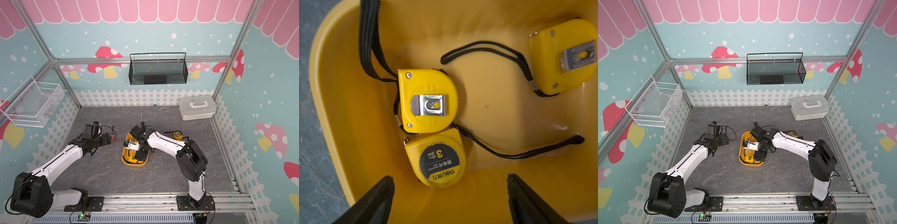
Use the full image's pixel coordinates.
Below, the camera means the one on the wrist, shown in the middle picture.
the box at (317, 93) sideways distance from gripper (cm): left: 8.0
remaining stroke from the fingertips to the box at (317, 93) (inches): 0.5
